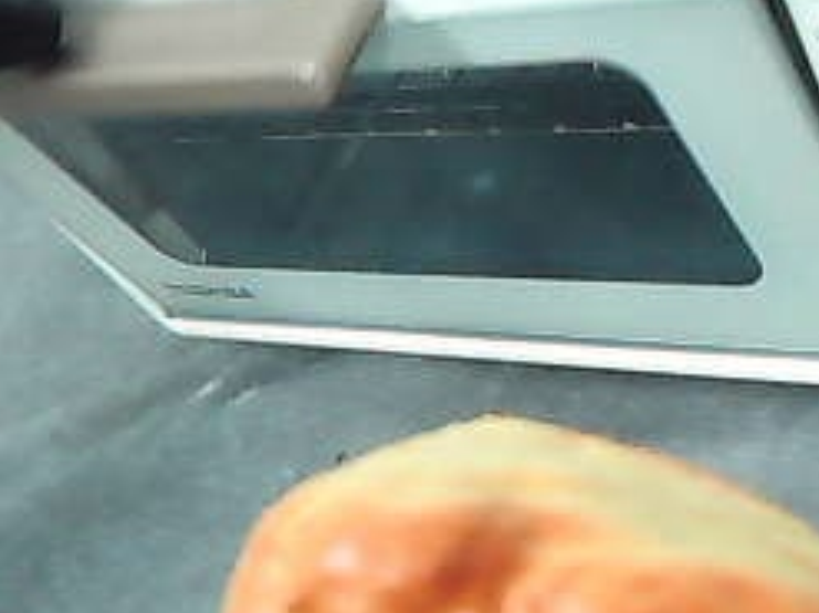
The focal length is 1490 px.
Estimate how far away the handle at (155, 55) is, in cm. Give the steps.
Physical size ≈ 2.6 cm
Opposite edges: (153, 5), (158, 115)
Size in pixels = √((158 − 153)² + (115 − 5)²) = 110 px
Distance from the camera = focal length × physical size ÷ size in pixels = 1490 × 2.6 ÷ 110 = 35.2 cm
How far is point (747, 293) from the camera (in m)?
0.394
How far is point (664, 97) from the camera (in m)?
0.335
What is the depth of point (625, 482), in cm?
10.2
